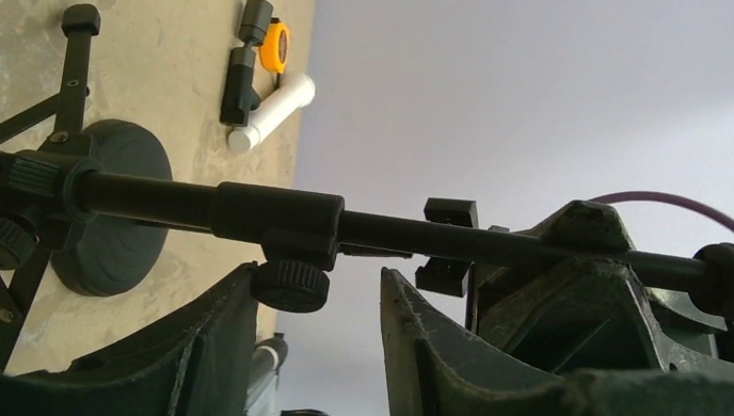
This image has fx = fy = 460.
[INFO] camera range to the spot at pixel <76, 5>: 21.9 centimeters
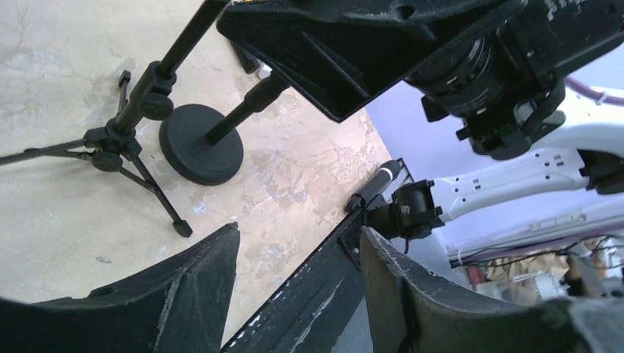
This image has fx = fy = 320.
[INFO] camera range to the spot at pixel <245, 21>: 13.9 centimeters
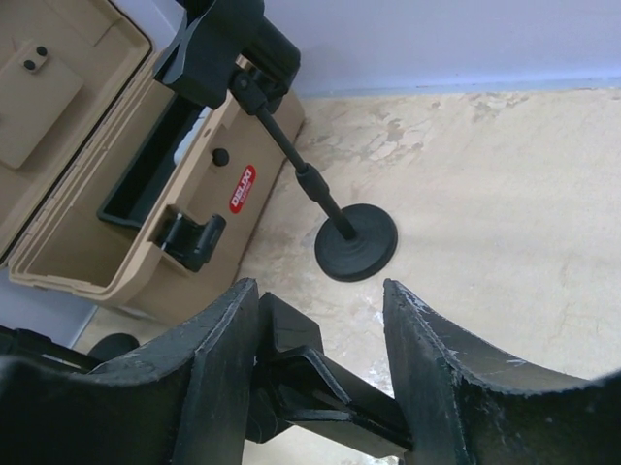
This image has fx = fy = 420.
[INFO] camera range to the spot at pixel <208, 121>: 52.7 centimeters
